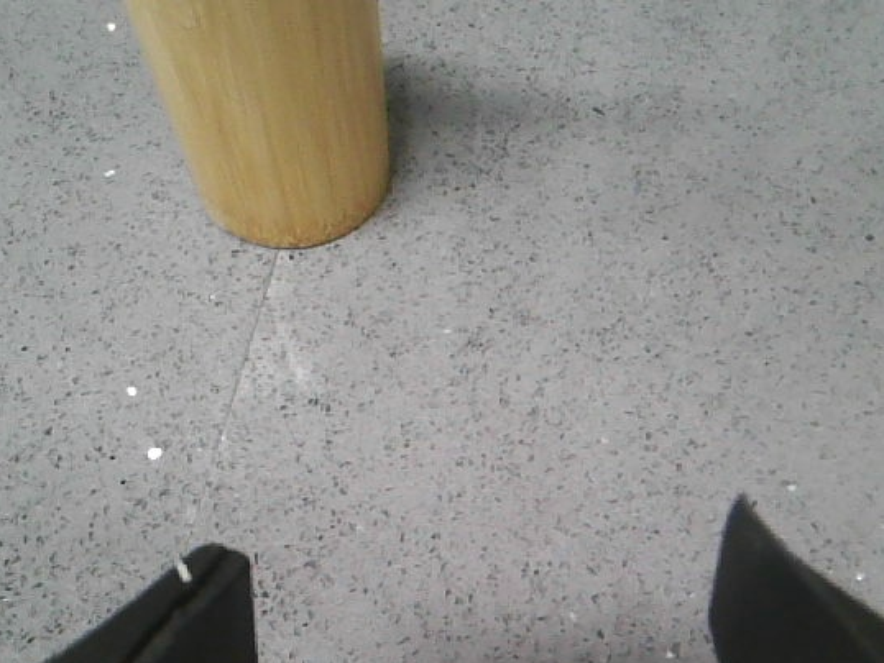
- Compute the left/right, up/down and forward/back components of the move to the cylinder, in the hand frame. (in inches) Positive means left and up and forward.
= 2.6, 2.6, 6.8
